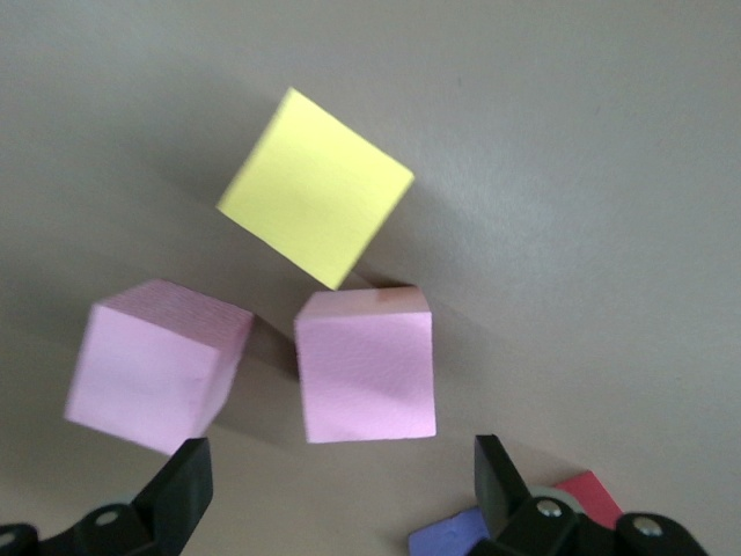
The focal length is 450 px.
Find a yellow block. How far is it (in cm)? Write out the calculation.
Position in the image: (315, 190)
Edges: (254, 148), (375, 233)
Span in the image = sqrt((375 - 254)^2 + (233 - 148)^2) = 148 px
Actual span: about 6.2 cm
Distance from the camera = focal length * actual span / span in the image = 450 * 6.2 / 148 = 18.9 cm
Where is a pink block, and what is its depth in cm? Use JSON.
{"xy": [163, 344], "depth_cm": 20.9}
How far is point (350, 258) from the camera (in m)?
0.197
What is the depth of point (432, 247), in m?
0.251
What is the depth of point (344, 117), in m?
0.239
